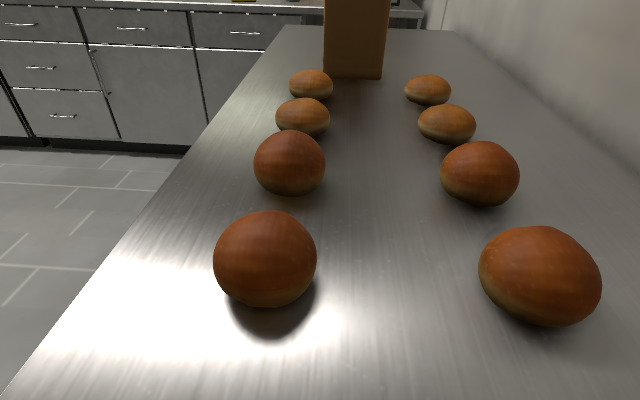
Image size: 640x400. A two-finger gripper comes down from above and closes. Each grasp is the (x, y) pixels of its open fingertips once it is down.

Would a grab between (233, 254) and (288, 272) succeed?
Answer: No

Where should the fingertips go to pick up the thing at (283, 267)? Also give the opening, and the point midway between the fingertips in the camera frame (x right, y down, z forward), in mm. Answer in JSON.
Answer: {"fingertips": [[209, 276], [317, 242]], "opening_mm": 90, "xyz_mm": [-42, 47, 272]}

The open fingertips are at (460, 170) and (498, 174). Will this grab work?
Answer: No

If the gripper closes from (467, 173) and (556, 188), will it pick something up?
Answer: No

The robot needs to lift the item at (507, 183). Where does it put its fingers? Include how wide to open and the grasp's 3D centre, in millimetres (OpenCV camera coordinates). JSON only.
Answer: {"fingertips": [[438, 167], [522, 177]], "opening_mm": 90, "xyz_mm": [180, -31, 384]}

